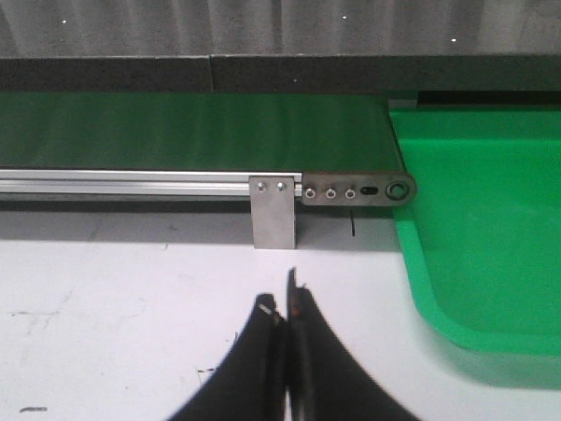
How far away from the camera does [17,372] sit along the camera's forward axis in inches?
11.14

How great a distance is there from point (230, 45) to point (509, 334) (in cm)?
40.1

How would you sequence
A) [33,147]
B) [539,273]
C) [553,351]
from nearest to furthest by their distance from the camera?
[553,351], [539,273], [33,147]

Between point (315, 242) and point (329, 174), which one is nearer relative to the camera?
point (329, 174)

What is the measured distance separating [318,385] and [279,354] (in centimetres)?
1.5

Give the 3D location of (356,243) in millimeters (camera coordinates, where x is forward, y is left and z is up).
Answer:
(373, -61, -26)

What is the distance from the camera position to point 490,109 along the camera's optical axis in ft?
1.636

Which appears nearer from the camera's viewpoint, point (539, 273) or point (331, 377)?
point (331, 377)

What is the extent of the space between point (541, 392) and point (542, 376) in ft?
0.036

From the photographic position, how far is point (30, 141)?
1.241ft

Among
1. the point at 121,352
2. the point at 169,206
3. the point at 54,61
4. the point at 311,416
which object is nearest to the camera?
the point at 311,416

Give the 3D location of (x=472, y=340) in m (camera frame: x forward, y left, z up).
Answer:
(0.258, -0.106, -0.071)

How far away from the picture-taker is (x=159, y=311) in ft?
1.052

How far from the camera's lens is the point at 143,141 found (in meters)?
0.374

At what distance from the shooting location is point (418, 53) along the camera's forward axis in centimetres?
46.8

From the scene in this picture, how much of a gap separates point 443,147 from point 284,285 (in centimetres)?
26.9

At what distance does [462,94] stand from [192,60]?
289mm

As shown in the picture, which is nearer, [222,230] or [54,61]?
[222,230]

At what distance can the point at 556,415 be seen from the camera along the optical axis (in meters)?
0.251

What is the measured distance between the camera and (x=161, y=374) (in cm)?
28.0

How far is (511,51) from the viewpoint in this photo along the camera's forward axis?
463mm

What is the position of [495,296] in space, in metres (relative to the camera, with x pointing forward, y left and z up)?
(0.322, -0.148, -0.059)

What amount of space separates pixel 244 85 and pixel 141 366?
319mm
